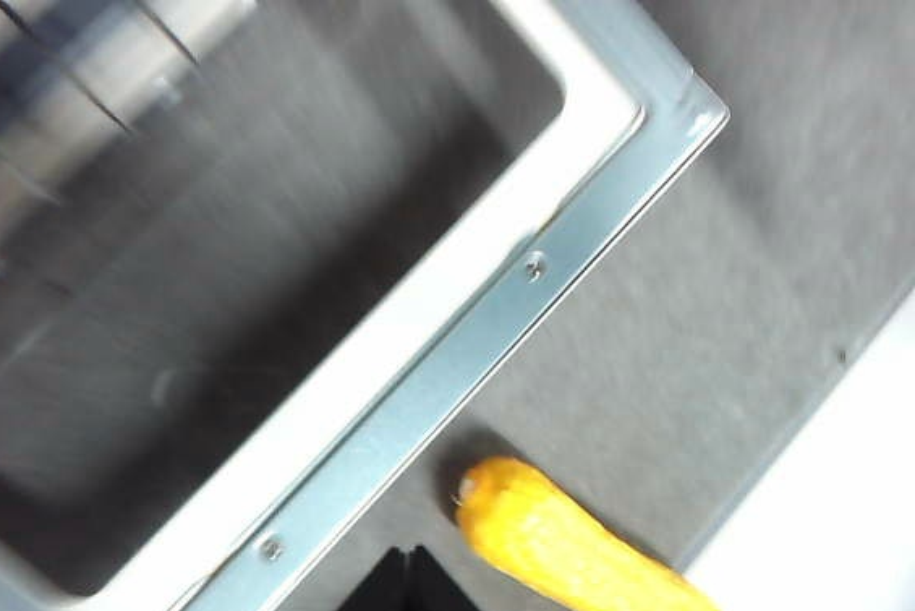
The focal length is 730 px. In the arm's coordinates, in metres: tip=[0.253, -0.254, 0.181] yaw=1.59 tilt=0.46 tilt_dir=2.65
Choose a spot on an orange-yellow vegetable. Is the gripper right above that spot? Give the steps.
Orange-yellow vegetable: pixel (520, 522)
Where the gripper would land: (330, 497)
Error right in the image ≈ 0.071 m
Error up in the image ≈ -0.013 m
Image right, in the arm's axes = (cos(yaw), sin(yaw)) = (cos(1.59), sin(1.59)) = (-0.019, 1.000)
Image up, in the arm's axes = (-sin(yaw), cos(yaw)) = (-1.000, -0.019)
Move = error right × image right + error up × image up = 0.071 × (-0.019, 1.000) + (-0.013) × (-1.000, -0.019) = (0.012, 0.071) m
Target = tip + move = (0.253, -0.254) + (0.012, 0.071) = (0.265, -0.183) m
Length of the move = √(0.012² + 0.071²) = 0.072 m
Lined up (within 0.02 m)? 0.072 ≥ 0.02, so no
